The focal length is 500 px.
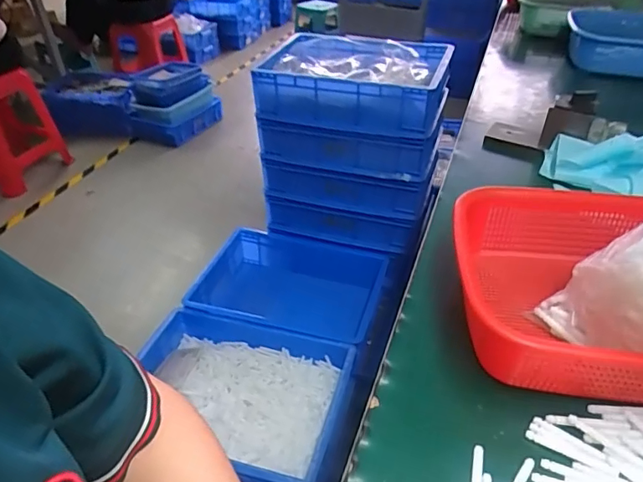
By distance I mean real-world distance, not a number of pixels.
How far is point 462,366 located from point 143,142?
2202 mm

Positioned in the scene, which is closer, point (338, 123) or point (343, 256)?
point (338, 123)

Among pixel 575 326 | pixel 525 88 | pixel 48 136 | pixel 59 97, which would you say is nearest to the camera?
pixel 575 326

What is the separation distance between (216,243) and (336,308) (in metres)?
0.908

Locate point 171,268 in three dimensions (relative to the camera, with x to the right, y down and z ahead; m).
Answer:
(-0.513, 0.093, 1.696)

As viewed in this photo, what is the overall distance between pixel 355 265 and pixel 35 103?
5.274 feet

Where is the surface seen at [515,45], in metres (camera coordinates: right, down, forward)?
(0.462, -0.466, 1.184)

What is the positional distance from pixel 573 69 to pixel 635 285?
763 millimetres

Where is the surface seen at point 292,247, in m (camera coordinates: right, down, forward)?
(-0.074, 0.016, 1.268)

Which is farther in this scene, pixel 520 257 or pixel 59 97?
pixel 59 97

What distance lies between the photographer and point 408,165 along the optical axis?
108.0 centimetres

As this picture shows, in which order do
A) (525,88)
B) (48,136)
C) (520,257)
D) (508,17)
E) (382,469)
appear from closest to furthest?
1. (382,469)
2. (520,257)
3. (525,88)
4. (508,17)
5. (48,136)

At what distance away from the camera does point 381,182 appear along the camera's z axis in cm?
111.6

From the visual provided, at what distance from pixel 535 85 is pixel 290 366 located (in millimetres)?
698

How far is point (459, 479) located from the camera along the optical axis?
1.095 feet

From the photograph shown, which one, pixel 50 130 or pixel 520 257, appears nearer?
pixel 520 257

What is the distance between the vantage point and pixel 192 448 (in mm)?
296

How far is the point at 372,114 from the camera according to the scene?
1041mm

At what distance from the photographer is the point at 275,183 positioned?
48.59 inches

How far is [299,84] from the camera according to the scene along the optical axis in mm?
1061

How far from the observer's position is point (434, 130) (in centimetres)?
103.1

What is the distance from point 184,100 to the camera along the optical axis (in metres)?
2.283

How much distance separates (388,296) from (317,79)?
1.868 ft
